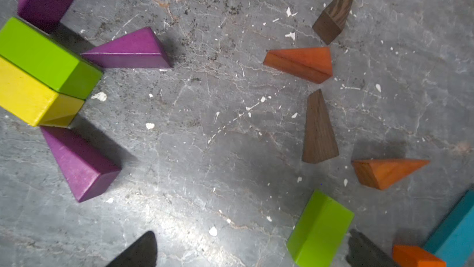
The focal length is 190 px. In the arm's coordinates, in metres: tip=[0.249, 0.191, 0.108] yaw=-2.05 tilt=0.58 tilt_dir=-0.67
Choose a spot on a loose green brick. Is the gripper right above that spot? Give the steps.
Loose green brick: pixel (319, 232)
Where the gripper would land: (245, 195)
Error right in the picture ≈ 0.063 m
Error up in the picture ≈ -0.025 m
Picture right, in the arm's axes = (cos(yaw), sin(yaw)) = (cos(-2.05), sin(-2.05)) = (-0.461, -0.887)
Picture up, in the arm's axes = (-sin(yaw), cos(yaw)) = (0.887, -0.461)
Move = error right · picture right + error up · picture up = 0.063 · (-0.461, -0.887) + (-0.025) · (0.887, -0.461) = (-0.051, -0.044) m
New position = tip + move = (0.249, 0.191) + (-0.051, -0.044) = (0.198, 0.147) m
Distance to move = √((-0.051)² + (-0.044)²) = 0.067 m
Lined up (within 0.02 m)? 0.067 ≥ 0.02, so no
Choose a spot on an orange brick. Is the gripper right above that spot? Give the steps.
Orange brick: pixel (422, 265)
Where the gripper would land: (245, 195)
Error right in the picture ≈ 0.162 m
Error up in the picture ≈ -0.057 m
Picture right, in the arm's axes = (cos(yaw), sin(yaw)) = (cos(-2.05), sin(-2.05)) = (-0.461, -0.887)
Picture up, in the arm's axes = (-sin(yaw), cos(yaw)) = (0.887, -0.461)
Move = error right · picture right + error up · picture up = 0.162 · (-0.461, -0.887) + (-0.057) · (0.887, -0.461) = (-0.125, -0.117) m
New position = tip + move = (0.249, 0.191) + (-0.125, -0.117) = (0.124, 0.074) m
Distance to move = √((-0.125)² + (-0.117)²) = 0.171 m
Lined up (within 0.02 m)? 0.171 ≥ 0.02, so no
